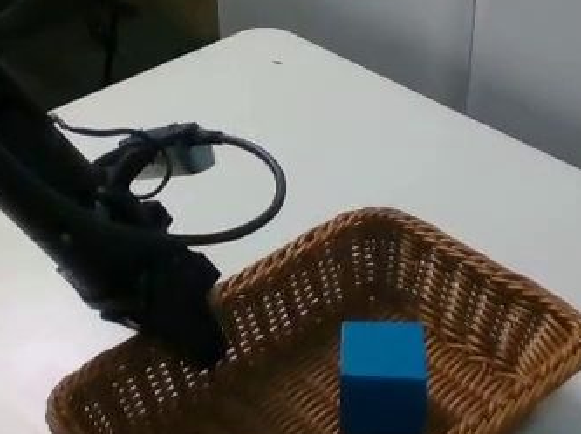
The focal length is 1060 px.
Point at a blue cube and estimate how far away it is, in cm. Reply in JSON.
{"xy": [384, 379], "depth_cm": 61.9}
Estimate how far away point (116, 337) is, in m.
0.757
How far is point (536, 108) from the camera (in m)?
0.972
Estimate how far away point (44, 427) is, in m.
0.690
